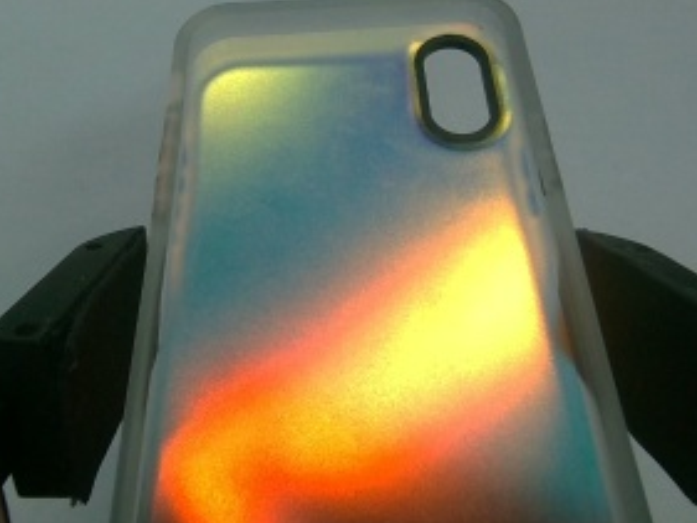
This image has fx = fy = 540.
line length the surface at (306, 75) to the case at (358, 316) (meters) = 0.047
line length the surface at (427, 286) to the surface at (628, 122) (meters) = 0.177
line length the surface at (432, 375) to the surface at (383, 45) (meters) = 0.064
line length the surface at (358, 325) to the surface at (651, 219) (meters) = 0.162
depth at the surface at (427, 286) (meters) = 0.086
